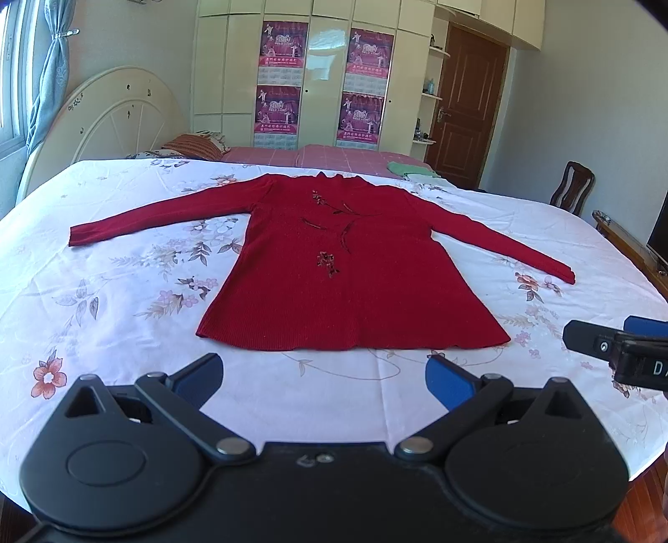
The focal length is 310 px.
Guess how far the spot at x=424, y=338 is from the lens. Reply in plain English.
Estimated at 335 millimetres.

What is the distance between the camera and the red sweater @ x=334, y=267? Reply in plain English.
The depth is 423 millimetres.

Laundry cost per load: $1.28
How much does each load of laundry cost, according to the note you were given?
Each load of laundry costs $1.28.

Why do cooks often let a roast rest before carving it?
Resting helps the meat hold on to its juices when it is cut.

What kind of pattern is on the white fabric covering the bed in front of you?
It has a printed pattern of flowers and leafy stems.

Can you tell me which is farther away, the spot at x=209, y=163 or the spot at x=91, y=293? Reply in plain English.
That would be the spot at x=209, y=163.

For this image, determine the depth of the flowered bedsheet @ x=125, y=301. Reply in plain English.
Roughly 321 millimetres from the viewpoint.

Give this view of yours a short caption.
Garment laid out for folding

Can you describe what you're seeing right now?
A long-sleeved red top is spread out flat on a bed in a bedroom, with black gripper parts in the foreground and cream cabinets and a brown door behind.

